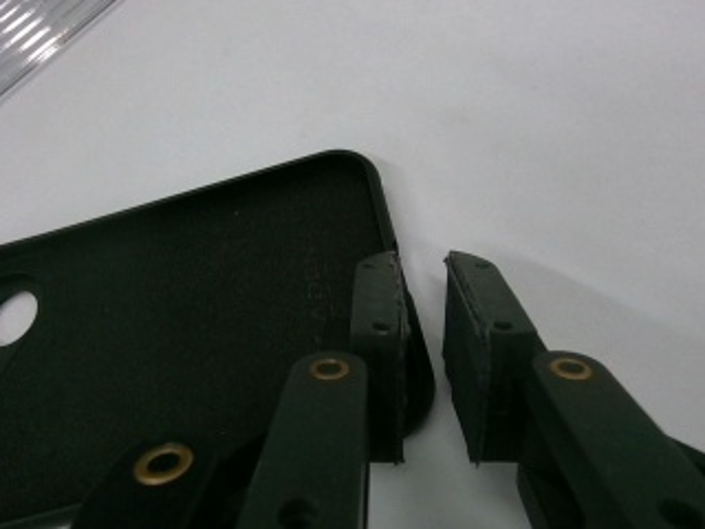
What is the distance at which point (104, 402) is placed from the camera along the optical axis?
111 millimetres

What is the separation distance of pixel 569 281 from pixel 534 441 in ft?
0.189

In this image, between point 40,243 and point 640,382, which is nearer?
point 640,382

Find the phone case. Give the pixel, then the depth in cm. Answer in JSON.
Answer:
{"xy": [168, 364], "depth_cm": 11.0}

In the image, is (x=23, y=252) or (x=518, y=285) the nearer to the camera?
(x=518, y=285)

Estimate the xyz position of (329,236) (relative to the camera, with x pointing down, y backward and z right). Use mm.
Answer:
(-7, -120, -5)

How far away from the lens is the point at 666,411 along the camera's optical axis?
93 mm

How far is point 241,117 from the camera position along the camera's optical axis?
0.165 metres

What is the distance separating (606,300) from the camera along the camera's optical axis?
0.347 ft

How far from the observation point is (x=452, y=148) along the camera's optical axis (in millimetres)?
136

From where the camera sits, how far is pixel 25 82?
0.683 feet

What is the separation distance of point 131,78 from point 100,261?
8.5cm

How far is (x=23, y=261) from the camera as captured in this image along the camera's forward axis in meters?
0.154

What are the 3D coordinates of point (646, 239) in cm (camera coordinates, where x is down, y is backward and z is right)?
(-0.6, -10.9, 7.0)

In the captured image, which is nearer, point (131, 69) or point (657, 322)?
point (657, 322)

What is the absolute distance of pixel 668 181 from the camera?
114 millimetres

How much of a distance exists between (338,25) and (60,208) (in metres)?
0.115

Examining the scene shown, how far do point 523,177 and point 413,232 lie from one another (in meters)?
0.033
